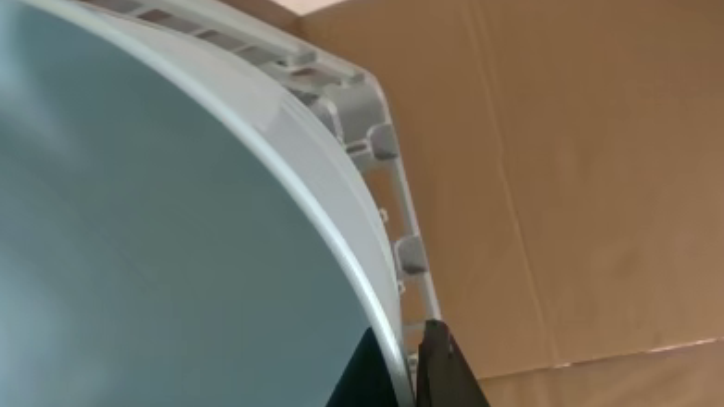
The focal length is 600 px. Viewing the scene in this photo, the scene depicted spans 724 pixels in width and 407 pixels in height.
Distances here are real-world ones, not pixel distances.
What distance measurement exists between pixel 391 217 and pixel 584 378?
9.64 inches

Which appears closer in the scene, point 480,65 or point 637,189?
point 637,189

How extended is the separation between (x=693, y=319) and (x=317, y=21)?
456 millimetres

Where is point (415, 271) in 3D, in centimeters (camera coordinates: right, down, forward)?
(4.4, 5.3, 48.4)

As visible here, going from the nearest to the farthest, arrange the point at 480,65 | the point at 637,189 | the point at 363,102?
the point at 363,102 < the point at 637,189 < the point at 480,65

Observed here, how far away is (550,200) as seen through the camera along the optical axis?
21.76 inches

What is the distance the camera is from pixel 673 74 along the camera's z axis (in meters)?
0.507

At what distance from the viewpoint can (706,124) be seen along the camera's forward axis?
50.2cm

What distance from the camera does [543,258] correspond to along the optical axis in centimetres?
56.0

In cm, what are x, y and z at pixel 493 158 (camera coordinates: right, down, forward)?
(12.6, -4.4, 56.7)

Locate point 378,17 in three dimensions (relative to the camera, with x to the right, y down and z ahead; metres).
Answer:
(0.017, -0.188, 0.593)

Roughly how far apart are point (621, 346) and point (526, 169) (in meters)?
0.182

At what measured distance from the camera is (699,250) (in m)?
0.514

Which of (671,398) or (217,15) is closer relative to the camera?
(217,15)

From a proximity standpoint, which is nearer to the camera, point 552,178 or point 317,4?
point 552,178

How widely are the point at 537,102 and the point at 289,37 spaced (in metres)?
0.291

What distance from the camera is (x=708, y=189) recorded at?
0.507 m

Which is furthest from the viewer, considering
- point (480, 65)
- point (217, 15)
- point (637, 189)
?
point (480, 65)

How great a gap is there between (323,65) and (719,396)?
0.447 meters

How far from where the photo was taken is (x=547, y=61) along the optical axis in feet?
1.779

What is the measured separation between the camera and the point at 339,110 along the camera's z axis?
480 millimetres

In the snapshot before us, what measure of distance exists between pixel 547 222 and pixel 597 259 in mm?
55

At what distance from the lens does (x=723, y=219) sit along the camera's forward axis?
0.505 metres
